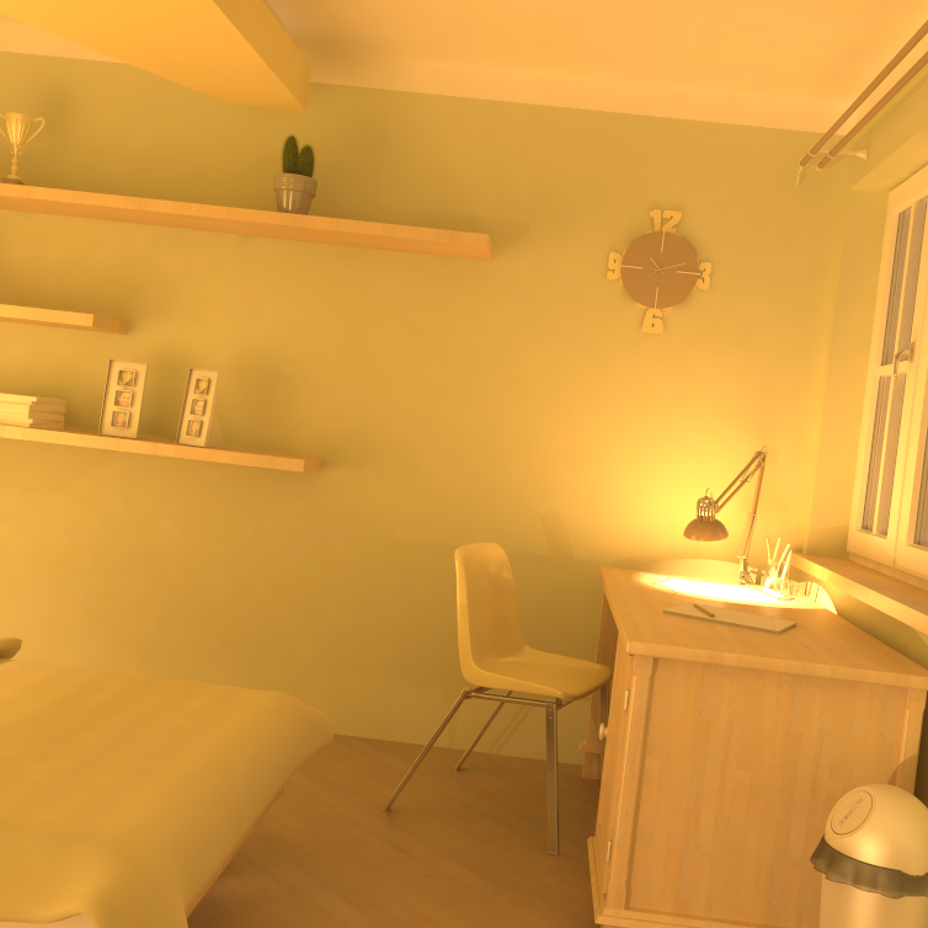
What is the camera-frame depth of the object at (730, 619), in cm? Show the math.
Edges: (669, 607), (790, 628)
True span across the view ≈ 32.2 cm
Span in the image = √((790 - 669)² + (628 - 607)²) = 123 px
Focal length ≈ 1090 px
Distance = focal length · true span / span in the image = 1090 · 32.2 / 123 = 285.3 cm
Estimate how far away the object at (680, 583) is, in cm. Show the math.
Edges: (640, 573), (734, 586)
True span across the view ≈ 30.9 cm
Span in the image = √((734 - 640)² + (586 - 573)²) = 95 px
Distance = focal length · true span / span in the image = 1090 · 30.9 / 95 = 354.5 cm
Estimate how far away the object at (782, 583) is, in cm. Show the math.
Edges: (758, 587), (798, 587)
True span across the view ≈ 12.7 cm
Span in the image = 798 - 758 = 40 px
Distance = focal length · true span / span in the image = 1090 · 12.7 / 40 = 346.1 cm
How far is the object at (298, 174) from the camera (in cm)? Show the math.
Edges: (292, 135), (284, 212)
True span across the view ≈ 26.3 cm
Span in the image = √((292 - 284)² + (212 - 135)²) = 77 px
Distance = focal length · true span / span in the image = 1090 · 26.3 / 77 = 372.3 cm
